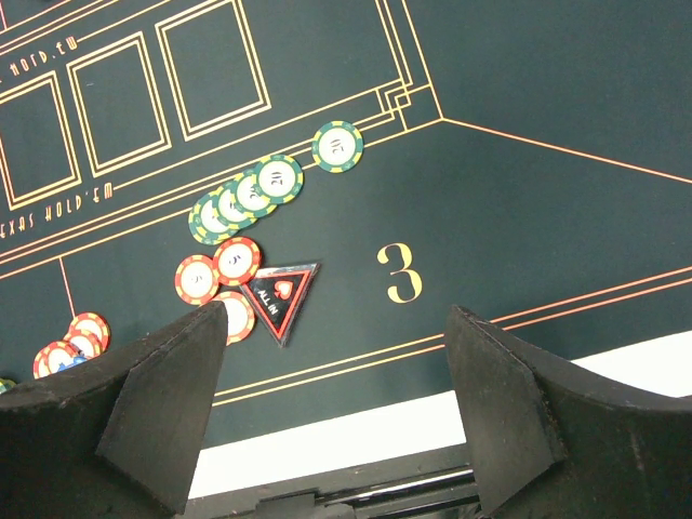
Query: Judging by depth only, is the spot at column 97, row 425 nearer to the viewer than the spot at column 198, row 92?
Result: yes
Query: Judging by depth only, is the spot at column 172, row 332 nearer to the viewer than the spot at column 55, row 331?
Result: yes
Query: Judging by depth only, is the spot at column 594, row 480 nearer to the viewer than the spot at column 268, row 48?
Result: yes
